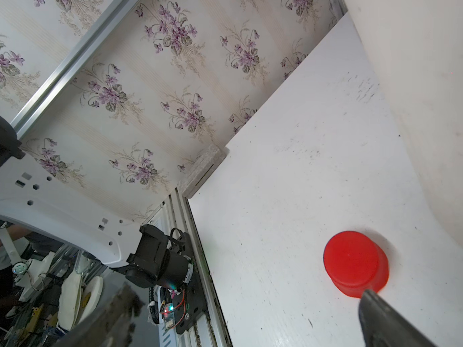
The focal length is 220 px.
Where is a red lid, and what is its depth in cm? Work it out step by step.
Position in the image: (355, 260)
Edge pixels: (333, 282), (377, 245)
Apparent size = √((377 - 333)² + (282 - 245)²) = 57 px
Real size ≈ 6.5 cm
Depth = focal length × real size / apparent size = 220 × 6.5 / 57 = 25.1 cm
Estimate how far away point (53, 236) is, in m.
0.32
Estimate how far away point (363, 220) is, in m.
0.31
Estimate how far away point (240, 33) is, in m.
0.62
